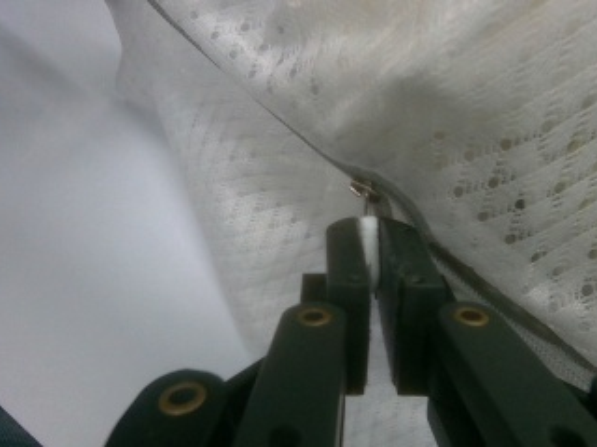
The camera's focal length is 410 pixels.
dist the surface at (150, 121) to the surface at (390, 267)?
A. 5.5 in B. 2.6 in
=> A
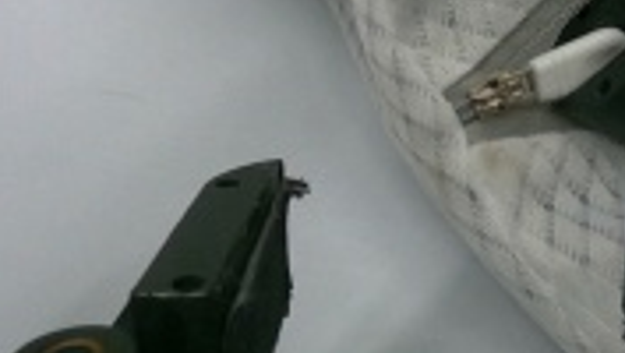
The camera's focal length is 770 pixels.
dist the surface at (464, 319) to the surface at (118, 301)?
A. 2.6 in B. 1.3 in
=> A
